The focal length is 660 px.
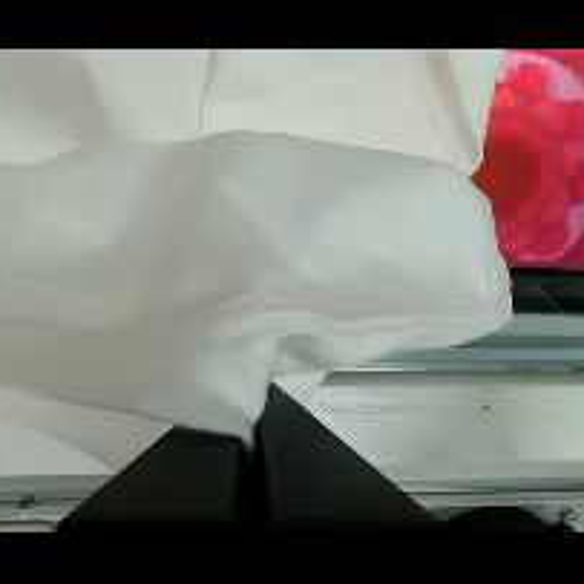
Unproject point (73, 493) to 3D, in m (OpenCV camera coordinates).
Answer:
(-0.131, 0.121, 0.383)

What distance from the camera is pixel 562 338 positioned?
402 mm

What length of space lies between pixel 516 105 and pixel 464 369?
0.500 ft

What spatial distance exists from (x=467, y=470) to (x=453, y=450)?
0.066 ft

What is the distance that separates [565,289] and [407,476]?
149 millimetres

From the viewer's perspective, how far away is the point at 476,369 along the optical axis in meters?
0.402

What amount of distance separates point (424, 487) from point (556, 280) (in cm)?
15.4

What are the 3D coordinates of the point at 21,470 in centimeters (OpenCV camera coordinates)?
(-15.8, 10.4, 37.2)

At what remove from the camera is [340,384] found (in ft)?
1.282

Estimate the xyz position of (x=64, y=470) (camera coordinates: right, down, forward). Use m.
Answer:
(-0.134, 0.105, 0.377)

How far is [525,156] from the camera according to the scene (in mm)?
345

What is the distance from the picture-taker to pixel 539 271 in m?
0.380

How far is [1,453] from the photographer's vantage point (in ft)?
1.200

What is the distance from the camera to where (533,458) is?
0.436 metres

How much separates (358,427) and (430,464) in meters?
0.059

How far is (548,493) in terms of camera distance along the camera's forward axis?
1.451ft

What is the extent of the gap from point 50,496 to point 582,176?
0.345m

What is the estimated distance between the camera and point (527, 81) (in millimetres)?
329
